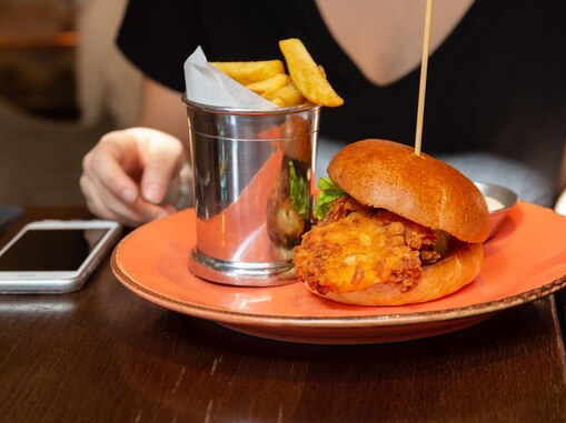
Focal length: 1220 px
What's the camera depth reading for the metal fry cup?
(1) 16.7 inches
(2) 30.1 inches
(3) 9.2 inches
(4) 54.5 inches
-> 2
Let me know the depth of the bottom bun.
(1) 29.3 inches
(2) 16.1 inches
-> 1
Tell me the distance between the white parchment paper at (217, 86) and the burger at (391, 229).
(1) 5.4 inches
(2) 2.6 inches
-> 1
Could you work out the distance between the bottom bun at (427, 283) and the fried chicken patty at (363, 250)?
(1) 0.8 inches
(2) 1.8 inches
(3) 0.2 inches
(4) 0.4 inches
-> 2
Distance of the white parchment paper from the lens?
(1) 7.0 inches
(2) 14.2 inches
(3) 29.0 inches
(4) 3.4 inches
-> 3
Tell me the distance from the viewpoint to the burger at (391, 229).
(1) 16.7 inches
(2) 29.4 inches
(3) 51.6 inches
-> 2
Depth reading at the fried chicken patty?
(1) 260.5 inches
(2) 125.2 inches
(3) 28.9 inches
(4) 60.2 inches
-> 3
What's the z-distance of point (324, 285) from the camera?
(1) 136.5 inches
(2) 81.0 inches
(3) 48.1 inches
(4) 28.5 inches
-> 4
